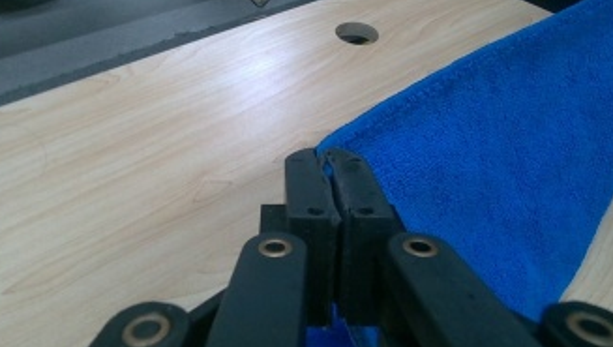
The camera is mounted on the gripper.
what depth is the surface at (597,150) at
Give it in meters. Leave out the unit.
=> 0.232
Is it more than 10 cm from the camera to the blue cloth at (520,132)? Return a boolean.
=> True
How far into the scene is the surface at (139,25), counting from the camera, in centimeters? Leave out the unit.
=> 150.0
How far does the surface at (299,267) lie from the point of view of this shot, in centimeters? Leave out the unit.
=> 6.7
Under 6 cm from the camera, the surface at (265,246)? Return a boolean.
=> False
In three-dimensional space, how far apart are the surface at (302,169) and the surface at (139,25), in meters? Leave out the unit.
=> 1.642
